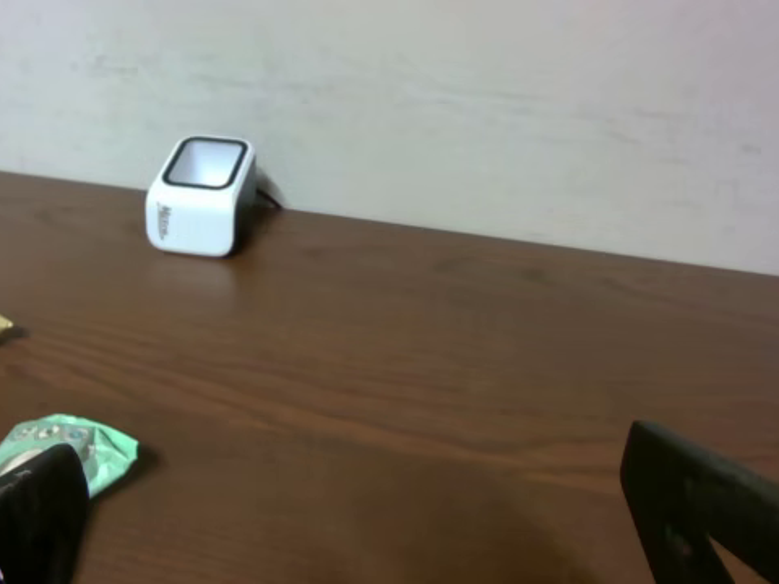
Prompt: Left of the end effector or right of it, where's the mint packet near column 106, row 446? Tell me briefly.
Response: I'm going with left.

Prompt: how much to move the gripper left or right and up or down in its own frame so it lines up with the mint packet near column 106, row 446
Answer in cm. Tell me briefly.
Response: It's 12.5cm left and 12.0cm down in the gripper's frame.

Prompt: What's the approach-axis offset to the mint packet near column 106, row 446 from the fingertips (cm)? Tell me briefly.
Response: Close to 14.5cm.

